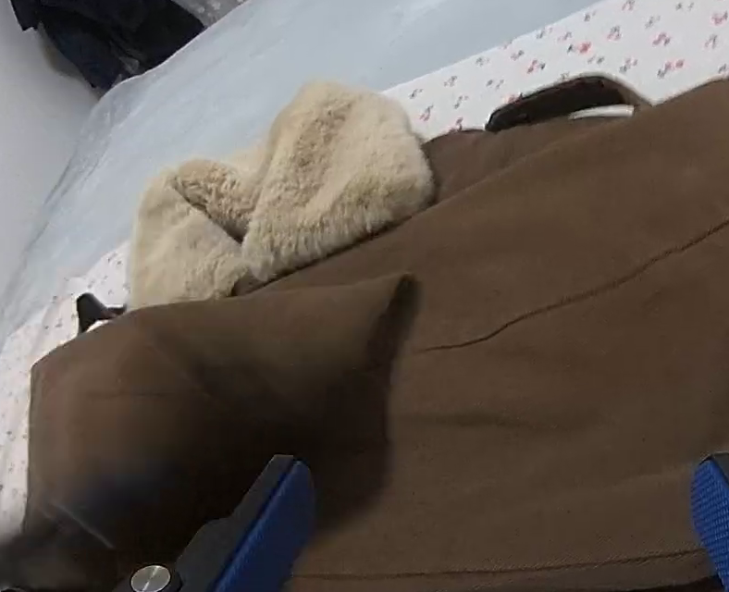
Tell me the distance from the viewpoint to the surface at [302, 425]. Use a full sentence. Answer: The distance from the camera to the surface at [302, 425] is 238 millimeters.
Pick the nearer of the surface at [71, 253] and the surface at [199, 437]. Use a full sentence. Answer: Between the surface at [199, 437] and the surface at [71, 253], the nearer to the camera turns out to be the surface at [199, 437].
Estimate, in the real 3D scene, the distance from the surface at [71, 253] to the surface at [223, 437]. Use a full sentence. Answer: The real-world distance between the surface at [71, 253] and the surface at [223, 437] is approximately 800 millimeters.
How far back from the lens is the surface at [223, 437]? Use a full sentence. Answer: From the look of it, the surface at [223, 437] is 219 millimeters from the camera.
